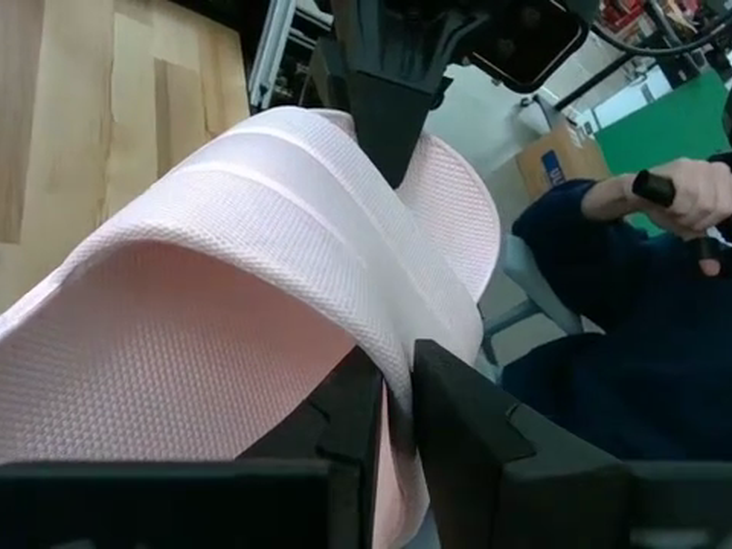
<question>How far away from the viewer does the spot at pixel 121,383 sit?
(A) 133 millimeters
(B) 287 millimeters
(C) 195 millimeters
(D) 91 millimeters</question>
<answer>A</answer>
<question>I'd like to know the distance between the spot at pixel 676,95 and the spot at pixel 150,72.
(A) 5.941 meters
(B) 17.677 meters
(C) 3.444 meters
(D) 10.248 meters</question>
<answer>C</answer>
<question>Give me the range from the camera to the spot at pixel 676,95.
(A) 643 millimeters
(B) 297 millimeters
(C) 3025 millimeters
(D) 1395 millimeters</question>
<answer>C</answer>
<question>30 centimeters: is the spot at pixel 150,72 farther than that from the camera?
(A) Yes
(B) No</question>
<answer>A</answer>
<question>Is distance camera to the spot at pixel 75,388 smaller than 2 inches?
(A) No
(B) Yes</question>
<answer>A</answer>
